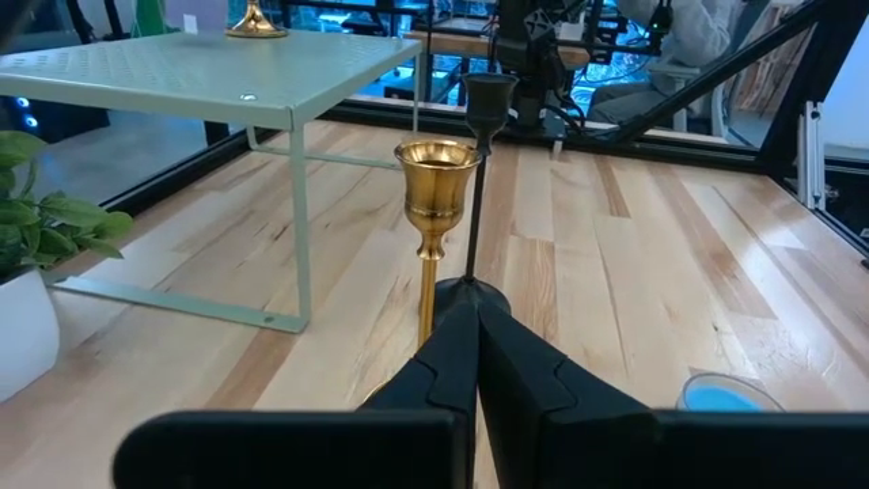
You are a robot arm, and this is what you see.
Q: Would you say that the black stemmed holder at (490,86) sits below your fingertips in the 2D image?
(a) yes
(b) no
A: b
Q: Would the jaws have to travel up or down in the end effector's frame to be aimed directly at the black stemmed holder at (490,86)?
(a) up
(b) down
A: a
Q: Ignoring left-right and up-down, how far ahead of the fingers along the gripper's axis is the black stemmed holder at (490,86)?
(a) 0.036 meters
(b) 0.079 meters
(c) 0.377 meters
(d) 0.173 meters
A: d
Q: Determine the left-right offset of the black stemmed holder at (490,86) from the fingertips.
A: right 0.020 meters
